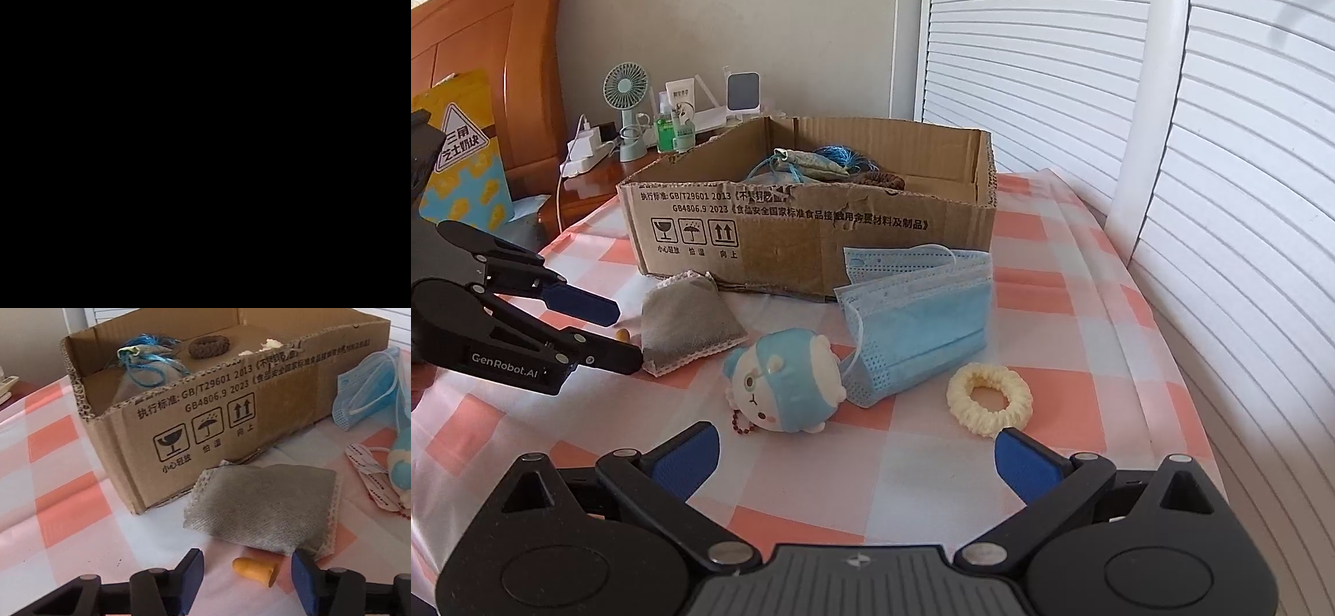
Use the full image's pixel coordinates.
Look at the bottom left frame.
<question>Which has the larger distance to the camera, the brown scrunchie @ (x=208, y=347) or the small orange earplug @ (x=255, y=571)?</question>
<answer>brown scrunchie</answer>
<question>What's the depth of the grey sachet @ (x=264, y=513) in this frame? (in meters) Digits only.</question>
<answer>0.173</answer>
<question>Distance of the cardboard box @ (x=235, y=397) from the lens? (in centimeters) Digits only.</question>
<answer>18.1</answer>
